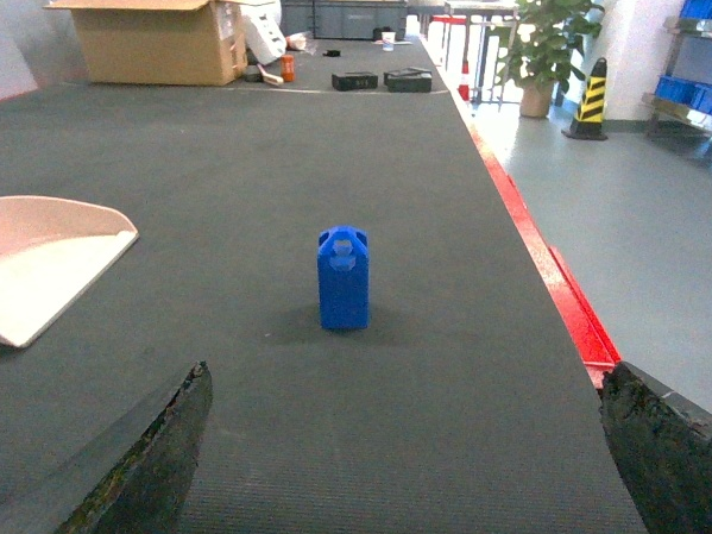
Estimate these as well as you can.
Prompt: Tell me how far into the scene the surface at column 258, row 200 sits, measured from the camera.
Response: About 0.735 metres

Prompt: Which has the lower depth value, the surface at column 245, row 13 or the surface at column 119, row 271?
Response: The surface at column 119, row 271

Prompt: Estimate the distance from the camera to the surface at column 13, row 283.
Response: About 0.513 metres

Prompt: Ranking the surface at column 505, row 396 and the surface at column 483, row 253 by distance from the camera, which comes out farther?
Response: The surface at column 483, row 253

